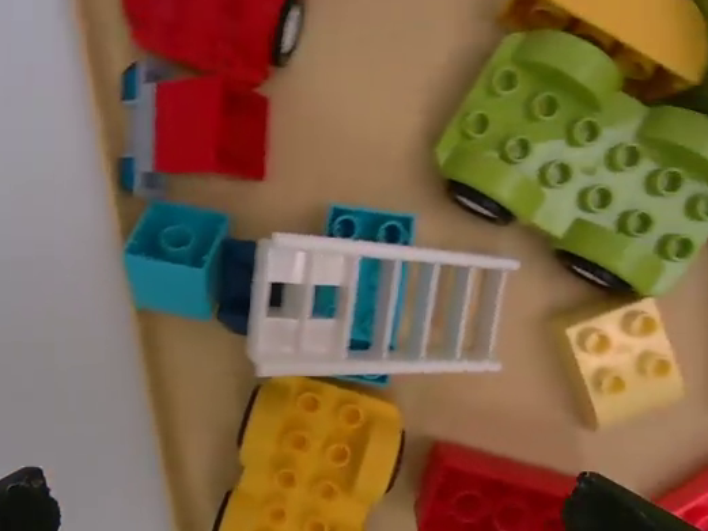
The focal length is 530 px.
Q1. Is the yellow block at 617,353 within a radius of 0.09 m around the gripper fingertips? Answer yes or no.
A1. no

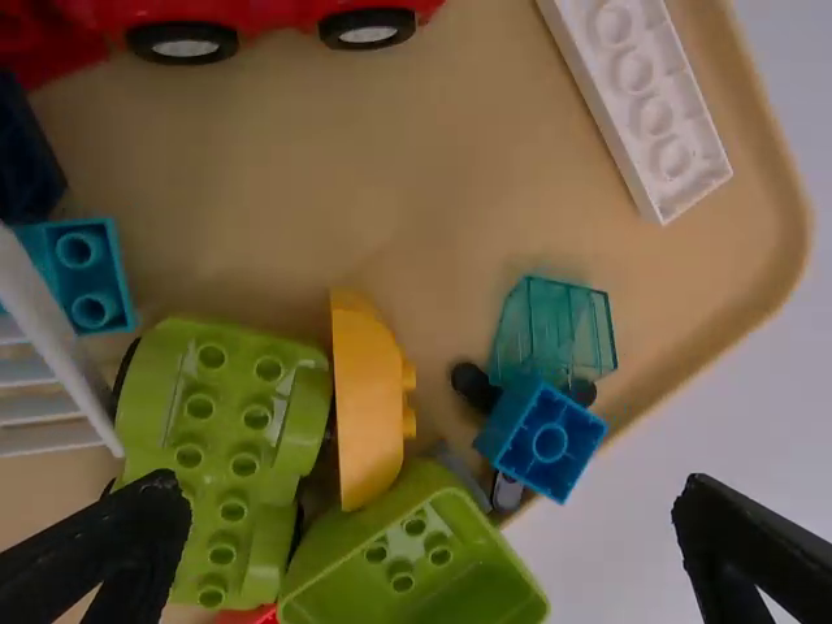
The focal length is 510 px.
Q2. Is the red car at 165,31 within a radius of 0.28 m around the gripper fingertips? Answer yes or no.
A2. yes

